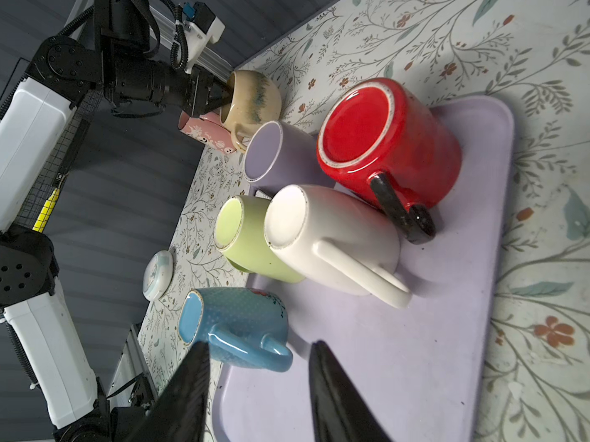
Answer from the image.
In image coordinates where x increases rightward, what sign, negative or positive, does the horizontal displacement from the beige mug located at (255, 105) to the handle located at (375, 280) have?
positive

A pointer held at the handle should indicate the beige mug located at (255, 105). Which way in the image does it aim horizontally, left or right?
left

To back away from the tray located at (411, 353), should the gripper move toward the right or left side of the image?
left

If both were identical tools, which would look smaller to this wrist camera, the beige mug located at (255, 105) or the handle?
the beige mug

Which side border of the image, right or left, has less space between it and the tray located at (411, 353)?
right

